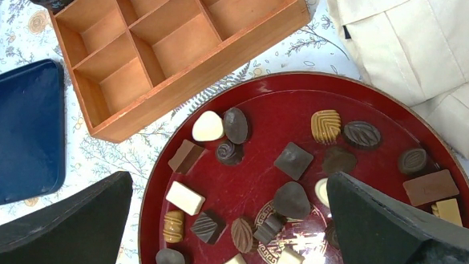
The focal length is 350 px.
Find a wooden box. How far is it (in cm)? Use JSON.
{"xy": [198, 4], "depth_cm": 36.2}
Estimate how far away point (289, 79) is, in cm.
33.7
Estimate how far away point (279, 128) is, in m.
0.342
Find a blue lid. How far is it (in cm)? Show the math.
Location: (11, 140)
Edge pixels: (11, 71), (11, 201)
Span in the image = 201 - 71 = 130 px
True span ≈ 18.9 cm
Distance from the camera = focal length × true span / span in the image = 350 × 18.9 / 130 = 50.9 cm
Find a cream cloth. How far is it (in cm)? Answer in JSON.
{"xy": [438, 16], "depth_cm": 28.1}
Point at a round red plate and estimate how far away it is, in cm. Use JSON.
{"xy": [278, 99], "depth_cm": 34.9}
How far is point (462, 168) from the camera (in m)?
0.266
